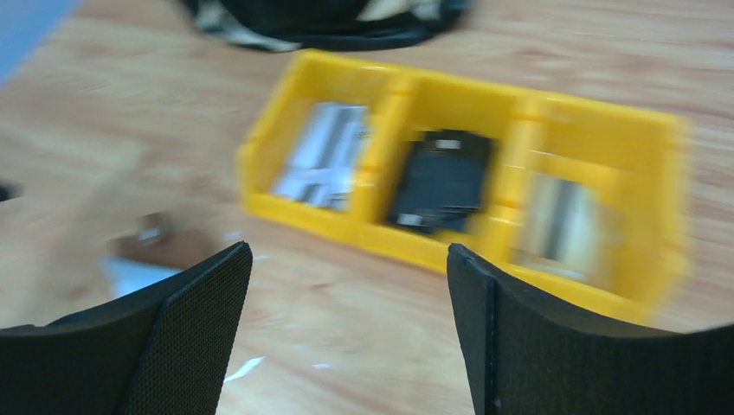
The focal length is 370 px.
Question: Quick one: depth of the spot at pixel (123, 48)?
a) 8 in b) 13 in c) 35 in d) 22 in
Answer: d

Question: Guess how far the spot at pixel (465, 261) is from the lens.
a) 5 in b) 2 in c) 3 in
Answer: a

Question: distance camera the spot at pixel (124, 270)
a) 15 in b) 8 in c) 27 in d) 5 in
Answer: a

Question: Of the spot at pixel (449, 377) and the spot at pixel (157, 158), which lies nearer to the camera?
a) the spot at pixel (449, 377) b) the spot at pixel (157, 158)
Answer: a

